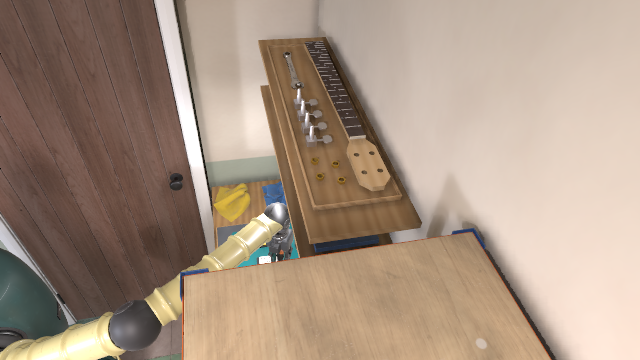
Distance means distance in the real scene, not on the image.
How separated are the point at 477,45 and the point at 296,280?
0.43 m

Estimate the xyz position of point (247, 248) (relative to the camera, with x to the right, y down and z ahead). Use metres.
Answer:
(-0.199, 0.188, 1.138)

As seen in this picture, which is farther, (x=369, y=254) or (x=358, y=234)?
(x=358, y=234)

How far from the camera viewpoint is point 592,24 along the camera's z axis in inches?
16.67

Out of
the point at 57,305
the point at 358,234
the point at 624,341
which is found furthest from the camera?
the point at 57,305

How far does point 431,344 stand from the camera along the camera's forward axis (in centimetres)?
52.0

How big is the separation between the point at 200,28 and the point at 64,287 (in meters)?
1.56

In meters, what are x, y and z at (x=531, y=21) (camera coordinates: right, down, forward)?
(0.258, -0.193, 0.505)

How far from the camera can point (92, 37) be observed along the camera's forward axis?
132.9cm

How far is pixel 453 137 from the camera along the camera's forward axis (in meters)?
0.71

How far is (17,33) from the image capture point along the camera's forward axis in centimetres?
127.3

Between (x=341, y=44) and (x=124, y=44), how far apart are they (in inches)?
28.17

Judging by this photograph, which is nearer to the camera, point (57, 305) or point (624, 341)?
point (624, 341)

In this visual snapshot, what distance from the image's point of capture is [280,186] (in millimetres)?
1988

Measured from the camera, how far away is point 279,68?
1287 mm

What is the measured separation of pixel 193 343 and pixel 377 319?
232 millimetres

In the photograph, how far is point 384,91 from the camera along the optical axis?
997 millimetres

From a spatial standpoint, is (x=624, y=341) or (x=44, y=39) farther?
(x=44, y=39)

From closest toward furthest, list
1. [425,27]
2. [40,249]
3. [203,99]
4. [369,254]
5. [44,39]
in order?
1. [369,254]
2. [425,27]
3. [44,39]
4. [203,99]
5. [40,249]

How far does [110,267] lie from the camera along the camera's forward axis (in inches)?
83.16

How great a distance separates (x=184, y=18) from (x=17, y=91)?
23.96 inches

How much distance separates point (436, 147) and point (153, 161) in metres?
1.31

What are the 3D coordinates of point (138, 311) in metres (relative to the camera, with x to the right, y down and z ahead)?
(-0.419, 0.304, 0.957)
